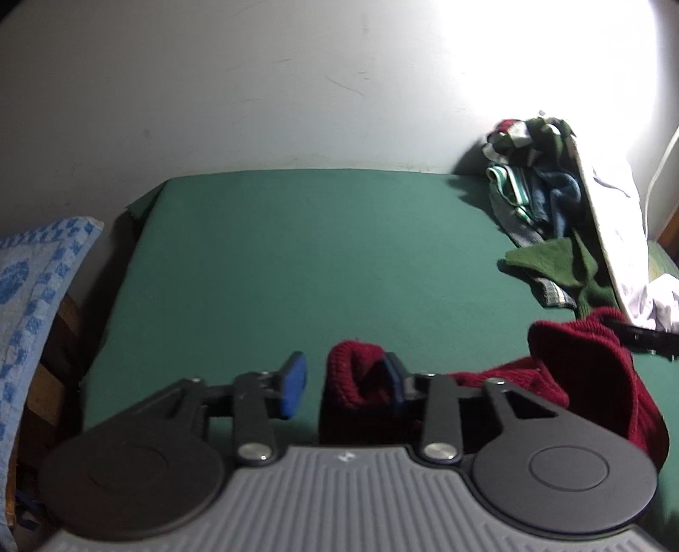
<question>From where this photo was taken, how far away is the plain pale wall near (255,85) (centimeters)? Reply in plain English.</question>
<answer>The plain pale wall near (255,85) lies at roughly 34.6 cm from the camera.</answer>
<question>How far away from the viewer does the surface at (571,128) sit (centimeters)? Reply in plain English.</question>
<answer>Measured from the camera, the surface at (571,128) is 31.6 cm away.</answer>
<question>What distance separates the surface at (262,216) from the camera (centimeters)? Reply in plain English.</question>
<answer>The distance from the camera to the surface at (262,216) is 36.1 cm.</answer>
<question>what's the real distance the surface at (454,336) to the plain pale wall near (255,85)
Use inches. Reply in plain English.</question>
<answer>The direct distance between the surface at (454,336) and the plain pale wall near (255,85) works out to 15.2 in.</answer>
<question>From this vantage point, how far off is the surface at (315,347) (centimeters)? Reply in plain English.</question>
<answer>Measured from the camera, the surface at (315,347) is 25.3 cm away.</answer>
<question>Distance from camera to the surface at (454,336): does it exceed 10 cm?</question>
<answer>yes</answer>
